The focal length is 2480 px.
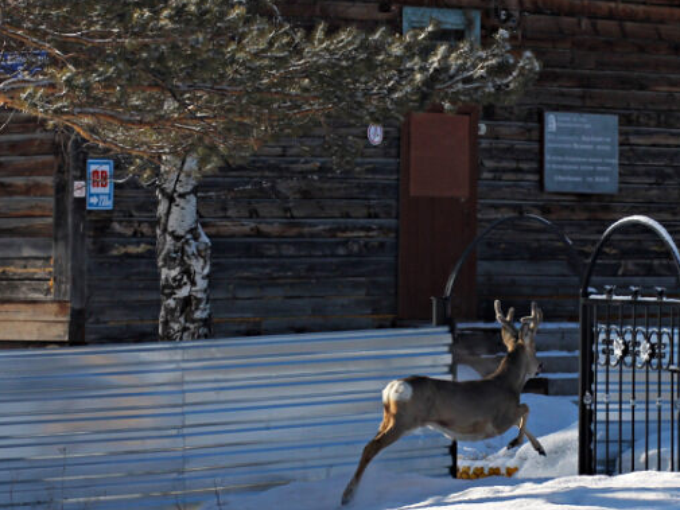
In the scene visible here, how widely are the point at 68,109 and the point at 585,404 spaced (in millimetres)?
4751

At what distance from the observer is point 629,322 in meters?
30.3

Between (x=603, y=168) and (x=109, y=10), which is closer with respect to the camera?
(x=109, y=10)

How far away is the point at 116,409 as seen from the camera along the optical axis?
1840 cm

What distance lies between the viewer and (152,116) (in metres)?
17.0

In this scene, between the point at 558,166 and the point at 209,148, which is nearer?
the point at 209,148

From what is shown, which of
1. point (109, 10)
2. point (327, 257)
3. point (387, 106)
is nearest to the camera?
point (109, 10)

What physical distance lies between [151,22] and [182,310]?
8.33 meters

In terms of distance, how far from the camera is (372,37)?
64.3ft

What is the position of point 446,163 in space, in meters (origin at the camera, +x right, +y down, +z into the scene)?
(1.34, -1.15, 31.21)

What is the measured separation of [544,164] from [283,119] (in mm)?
13920

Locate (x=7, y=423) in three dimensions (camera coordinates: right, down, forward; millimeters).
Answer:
(-2372, 1201, 17759)

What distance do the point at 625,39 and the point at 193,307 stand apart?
10470mm

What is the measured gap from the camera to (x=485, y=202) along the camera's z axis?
31.6 metres

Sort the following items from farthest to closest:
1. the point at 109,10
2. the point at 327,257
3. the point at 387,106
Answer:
the point at 327,257, the point at 387,106, the point at 109,10

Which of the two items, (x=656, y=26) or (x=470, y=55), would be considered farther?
(x=656, y=26)

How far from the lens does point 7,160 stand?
28945 millimetres

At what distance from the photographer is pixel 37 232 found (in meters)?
28.7

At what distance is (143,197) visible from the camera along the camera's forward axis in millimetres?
28652

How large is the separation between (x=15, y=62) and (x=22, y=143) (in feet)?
20.7

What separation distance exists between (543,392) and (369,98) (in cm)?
1086

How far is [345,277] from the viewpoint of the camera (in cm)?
3052

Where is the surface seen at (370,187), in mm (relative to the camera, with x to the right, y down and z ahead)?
(382, -831, 30690)
